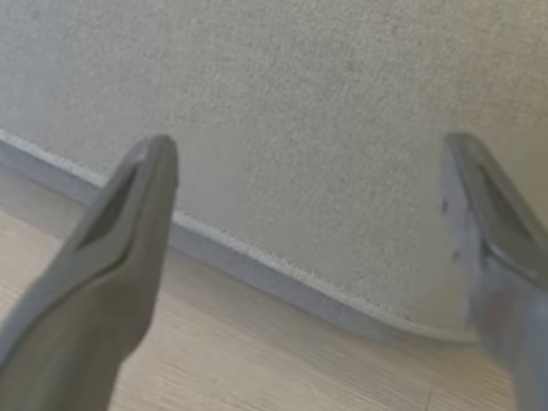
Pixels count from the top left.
Could you estimate how far point (182, 291) is from the camera?
Options: 0.344 meters | 0.530 meters
-> 0.530 meters
need distance point (245, 403) to point (454, 102)
Options: 0.625 meters | 1.368 meters | 2.996 meters | 0.285 meters
-> 0.285 meters
I'd like the distance from the camera to point (103, 39).
Options: 0.343 meters | 1.253 meters | 0.814 meters | 0.529 meters
-> 0.343 meters
What's the distance to point (348, 362) from the camera position?
Options: 0.514 meters | 0.098 meters | 0.295 meters | 0.170 meters
-> 0.514 meters
